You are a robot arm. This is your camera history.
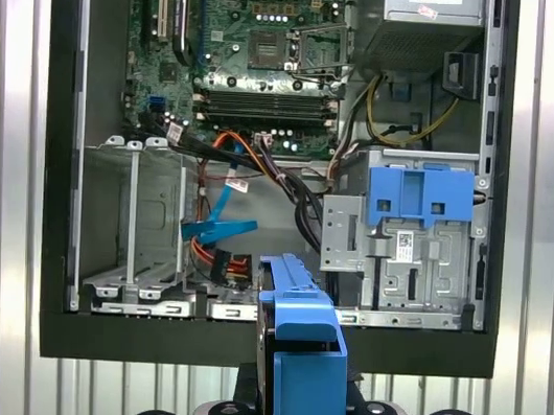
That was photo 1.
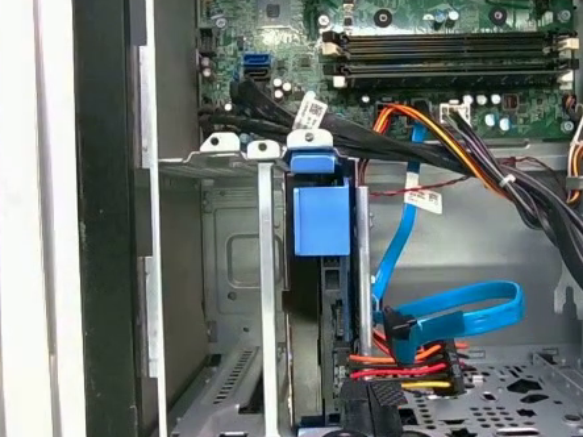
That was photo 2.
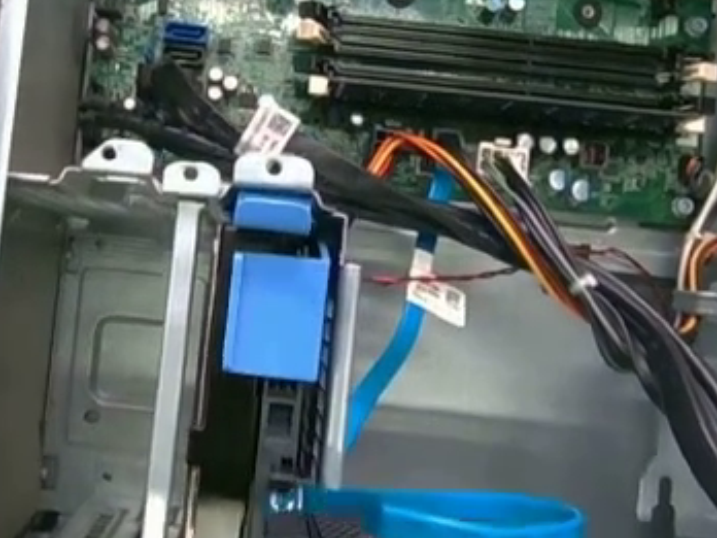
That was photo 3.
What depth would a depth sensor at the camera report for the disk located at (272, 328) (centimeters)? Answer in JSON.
{"result_cm": 17.7}
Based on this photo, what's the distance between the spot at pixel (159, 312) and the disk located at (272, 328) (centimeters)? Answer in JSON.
{"result_cm": 16.1}
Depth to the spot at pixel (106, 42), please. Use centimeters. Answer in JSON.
{"result_cm": 30.0}
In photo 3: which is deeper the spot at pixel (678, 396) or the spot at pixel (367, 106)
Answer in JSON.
{"result": "spot at pixel (367, 106)"}
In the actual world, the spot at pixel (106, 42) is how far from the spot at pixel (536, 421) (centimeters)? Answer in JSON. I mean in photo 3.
{"result_cm": 22.9}
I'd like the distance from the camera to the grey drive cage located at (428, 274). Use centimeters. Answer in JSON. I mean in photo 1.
{"result_cm": 33.4}
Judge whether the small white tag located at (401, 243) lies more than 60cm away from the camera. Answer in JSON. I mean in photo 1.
{"result": false}
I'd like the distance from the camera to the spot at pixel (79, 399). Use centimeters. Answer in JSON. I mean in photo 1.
{"result_cm": 48.9}
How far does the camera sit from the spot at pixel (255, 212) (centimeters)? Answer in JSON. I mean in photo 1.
{"result_cm": 49.3}
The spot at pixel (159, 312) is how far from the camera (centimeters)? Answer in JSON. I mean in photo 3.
{"result_cm": 32.5}
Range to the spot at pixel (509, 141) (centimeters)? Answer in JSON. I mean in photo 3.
{"result_cm": 30.7}
